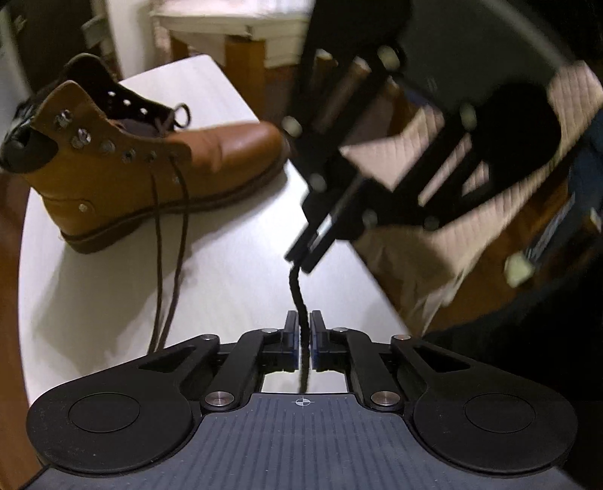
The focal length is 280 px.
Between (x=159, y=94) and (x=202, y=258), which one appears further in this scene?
(x=159, y=94)

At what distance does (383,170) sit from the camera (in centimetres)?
63.1

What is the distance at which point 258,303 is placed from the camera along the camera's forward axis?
21.7 centimetres

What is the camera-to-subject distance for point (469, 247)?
520mm

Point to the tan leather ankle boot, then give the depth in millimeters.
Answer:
[150,158], 187 millimeters

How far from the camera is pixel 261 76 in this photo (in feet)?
1.952

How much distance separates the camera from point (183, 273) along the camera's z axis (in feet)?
0.743

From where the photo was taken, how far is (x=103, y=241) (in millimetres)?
232

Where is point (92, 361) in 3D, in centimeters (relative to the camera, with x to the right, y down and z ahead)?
(-17.5, 9.7, 17.4)

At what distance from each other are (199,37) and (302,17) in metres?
0.284

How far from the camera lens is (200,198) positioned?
0.252 m

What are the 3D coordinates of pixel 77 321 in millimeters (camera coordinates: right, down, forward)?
(-204, 68, 190)

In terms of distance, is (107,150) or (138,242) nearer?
(107,150)

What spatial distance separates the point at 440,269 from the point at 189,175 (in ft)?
1.620

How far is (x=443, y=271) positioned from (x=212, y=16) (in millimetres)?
755

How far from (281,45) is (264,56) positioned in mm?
51

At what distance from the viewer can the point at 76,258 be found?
0.732ft

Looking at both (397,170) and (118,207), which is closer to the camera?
(118,207)

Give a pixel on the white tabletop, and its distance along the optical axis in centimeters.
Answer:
(94, 301), 20.3 centimeters
